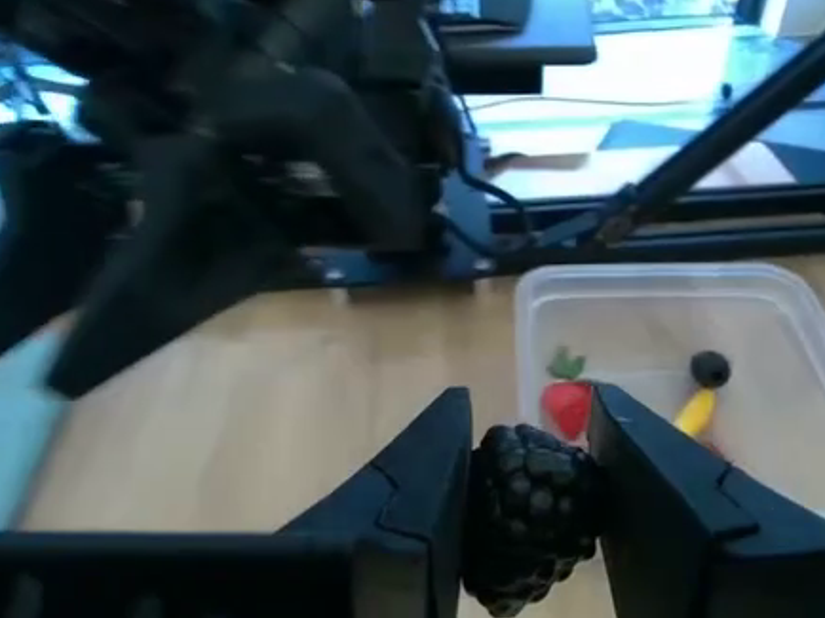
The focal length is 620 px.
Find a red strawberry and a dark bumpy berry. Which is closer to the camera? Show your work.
Red strawberry: at (569, 394), depth ≈ 34.4 cm
Dark bumpy berry: at (535, 476), depth ≈ 9.2 cm
Depths: 9.2 < 34.4
Answer: dark bumpy berry
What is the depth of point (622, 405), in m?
0.093
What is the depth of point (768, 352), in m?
0.400
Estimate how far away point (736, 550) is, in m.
0.055
